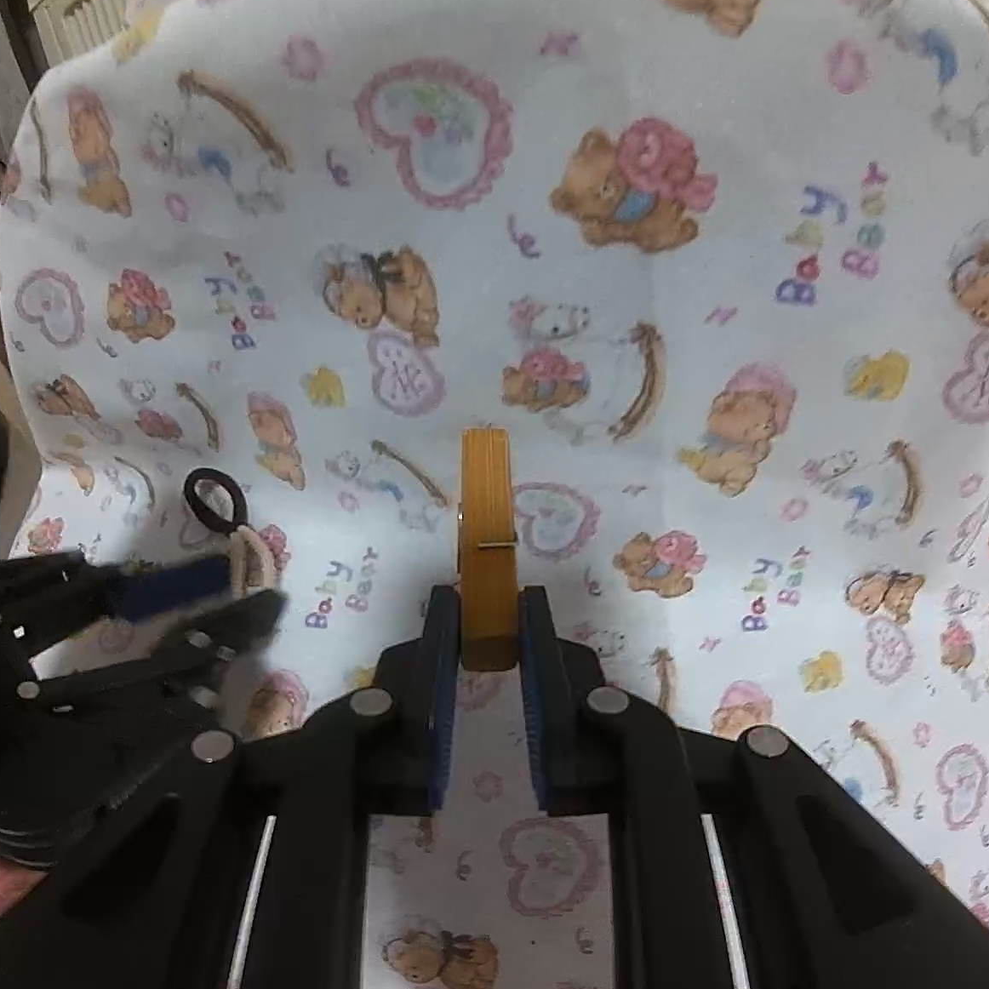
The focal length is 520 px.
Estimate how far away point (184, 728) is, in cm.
11.1
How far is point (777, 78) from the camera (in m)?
0.07
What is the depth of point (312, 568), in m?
0.20
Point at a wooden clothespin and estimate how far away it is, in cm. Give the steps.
Pixel: (488, 547)
Opposite edges: (458, 551), (515, 548)
Apparent span = √((515 - 458)² + (551 - 548)²) = 57 px
Actual span ≈ 1.4 cm
Distance from the camera = focal length × actual span / apparent span = 520 × 1.4 / 57 = 12.8 cm
